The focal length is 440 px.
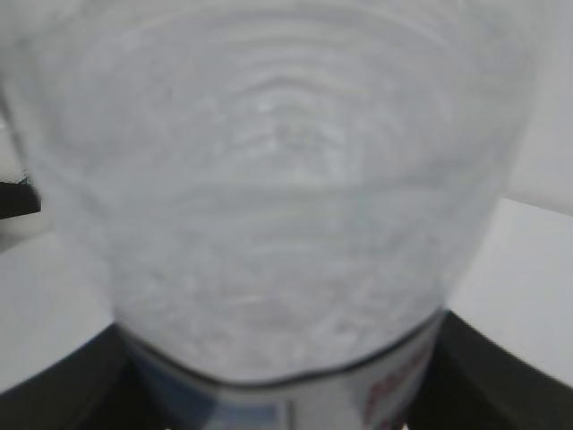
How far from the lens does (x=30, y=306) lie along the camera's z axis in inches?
14.53

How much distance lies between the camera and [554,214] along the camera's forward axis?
0.43 metres

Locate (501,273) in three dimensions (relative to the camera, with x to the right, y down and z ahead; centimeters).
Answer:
(18.0, 6.3, 37.3)

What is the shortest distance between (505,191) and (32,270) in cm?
45.6

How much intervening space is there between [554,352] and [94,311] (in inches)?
13.81

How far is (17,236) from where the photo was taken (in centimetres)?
42.3

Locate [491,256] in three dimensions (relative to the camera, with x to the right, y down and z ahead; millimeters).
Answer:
(179, 51, 389)

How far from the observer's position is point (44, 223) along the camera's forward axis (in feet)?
1.42

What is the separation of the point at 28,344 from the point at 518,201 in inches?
17.94

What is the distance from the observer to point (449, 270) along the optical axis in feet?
1.22

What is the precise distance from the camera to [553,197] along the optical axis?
421mm

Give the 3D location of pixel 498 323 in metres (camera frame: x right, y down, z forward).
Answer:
(0.158, 0.094, 0.334)

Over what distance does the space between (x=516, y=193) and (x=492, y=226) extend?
49 mm

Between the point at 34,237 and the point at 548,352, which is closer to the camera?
the point at 548,352

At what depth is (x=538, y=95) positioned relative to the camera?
369 millimetres

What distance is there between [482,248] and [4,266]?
1.427 feet

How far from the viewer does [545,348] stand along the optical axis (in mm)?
316

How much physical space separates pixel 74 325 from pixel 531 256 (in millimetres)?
387

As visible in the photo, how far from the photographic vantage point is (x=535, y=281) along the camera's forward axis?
0.36 m
